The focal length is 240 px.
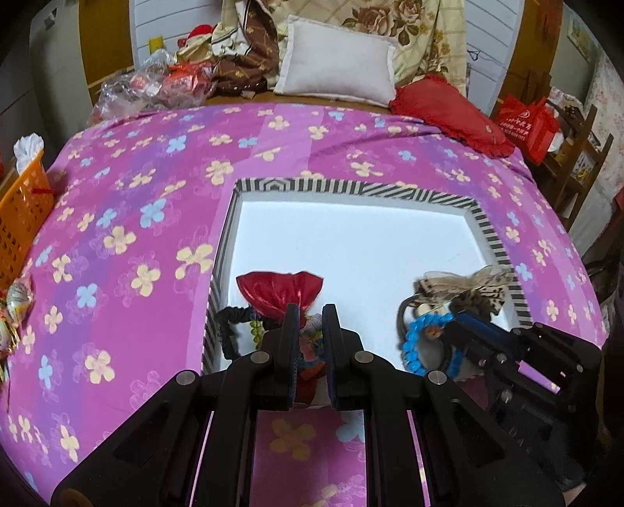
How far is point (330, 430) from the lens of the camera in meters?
0.153

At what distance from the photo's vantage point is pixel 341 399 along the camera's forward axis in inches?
2.58

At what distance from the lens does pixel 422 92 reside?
22.87 inches

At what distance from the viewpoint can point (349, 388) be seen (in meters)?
0.068

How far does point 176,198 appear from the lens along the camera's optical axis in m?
0.270

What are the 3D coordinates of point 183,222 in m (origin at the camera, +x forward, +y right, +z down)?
(0.262, -0.152, -0.040)

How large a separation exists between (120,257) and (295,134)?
34.5cm

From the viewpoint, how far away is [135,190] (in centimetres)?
29.4

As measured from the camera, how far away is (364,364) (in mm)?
75

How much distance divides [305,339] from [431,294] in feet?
0.468

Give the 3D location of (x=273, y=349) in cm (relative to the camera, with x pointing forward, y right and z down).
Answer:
(8.7, -1.3, 3.6)

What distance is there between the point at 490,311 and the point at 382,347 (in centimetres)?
13.2

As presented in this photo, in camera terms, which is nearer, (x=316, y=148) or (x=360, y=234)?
(x=360, y=234)

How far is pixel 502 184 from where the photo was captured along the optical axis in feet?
1.364

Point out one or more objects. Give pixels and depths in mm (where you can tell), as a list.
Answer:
- red bag [527, 125]
- white pillow [335, 68]: 606 mm
- red cushion [449, 109]: 528 mm
- red bow hair tie [279, 291]
- orange basket [23, 211]
- blue bead bracelet [413, 342]

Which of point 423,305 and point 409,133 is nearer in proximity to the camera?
point 423,305

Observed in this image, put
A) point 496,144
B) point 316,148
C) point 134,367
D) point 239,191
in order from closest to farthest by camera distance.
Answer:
point 134,367
point 239,191
point 316,148
point 496,144

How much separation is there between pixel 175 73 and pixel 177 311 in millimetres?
798
